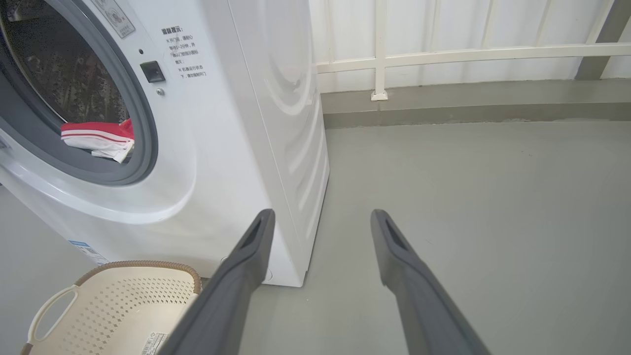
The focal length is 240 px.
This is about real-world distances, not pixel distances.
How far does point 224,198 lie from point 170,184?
3.94 inches

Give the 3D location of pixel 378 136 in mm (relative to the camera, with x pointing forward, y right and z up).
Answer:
(926, 247, 152)

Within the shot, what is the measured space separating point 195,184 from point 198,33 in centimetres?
19.5

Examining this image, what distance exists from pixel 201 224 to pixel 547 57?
1.208 metres

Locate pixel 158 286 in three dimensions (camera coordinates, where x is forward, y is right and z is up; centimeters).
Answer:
(49.0, -32.1, -23.0)

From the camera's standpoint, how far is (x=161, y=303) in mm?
512

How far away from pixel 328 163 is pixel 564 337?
2.012ft

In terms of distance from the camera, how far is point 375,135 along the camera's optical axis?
36.84 inches

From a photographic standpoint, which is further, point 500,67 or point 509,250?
point 500,67

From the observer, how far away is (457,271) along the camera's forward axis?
1.553ft

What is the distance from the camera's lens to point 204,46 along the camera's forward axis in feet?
0.702

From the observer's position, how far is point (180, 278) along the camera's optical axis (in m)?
0.455

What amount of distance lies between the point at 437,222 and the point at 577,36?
2.905ft

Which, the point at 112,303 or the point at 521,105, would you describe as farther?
the point at 521,105

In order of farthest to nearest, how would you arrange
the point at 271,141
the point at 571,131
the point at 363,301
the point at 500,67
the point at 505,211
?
the point at 500,67 > the point at 571,131 > the point at 505,211 > the point at 363,301 > the point at 271,141

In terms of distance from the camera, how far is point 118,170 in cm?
40.1

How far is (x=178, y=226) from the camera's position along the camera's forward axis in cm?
40.8

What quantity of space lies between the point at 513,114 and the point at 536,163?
0.261 metres

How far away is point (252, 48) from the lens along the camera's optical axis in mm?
276

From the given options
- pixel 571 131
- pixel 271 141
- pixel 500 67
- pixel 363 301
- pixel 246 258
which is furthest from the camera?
pixel 500 67

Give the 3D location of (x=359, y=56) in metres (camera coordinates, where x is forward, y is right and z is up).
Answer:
(0.917, 0.172, 0.456)

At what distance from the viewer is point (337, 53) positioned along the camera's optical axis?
0.923 meters

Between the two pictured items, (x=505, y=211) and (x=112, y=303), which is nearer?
(x=112, y=303)
